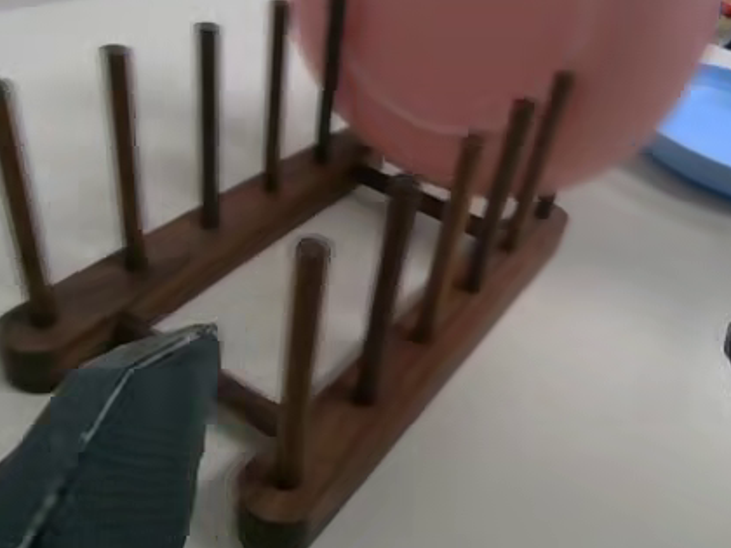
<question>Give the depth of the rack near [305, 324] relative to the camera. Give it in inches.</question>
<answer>Roughly 5.9 inches.</answer>
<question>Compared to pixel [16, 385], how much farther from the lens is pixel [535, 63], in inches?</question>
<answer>Roughly 1.3 inches.</answer>
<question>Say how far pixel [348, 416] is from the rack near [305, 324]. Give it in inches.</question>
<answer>Roughly 2.5 inches.</answer>
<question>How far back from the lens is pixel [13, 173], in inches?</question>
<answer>Roughly 7.4 inches.</answer>
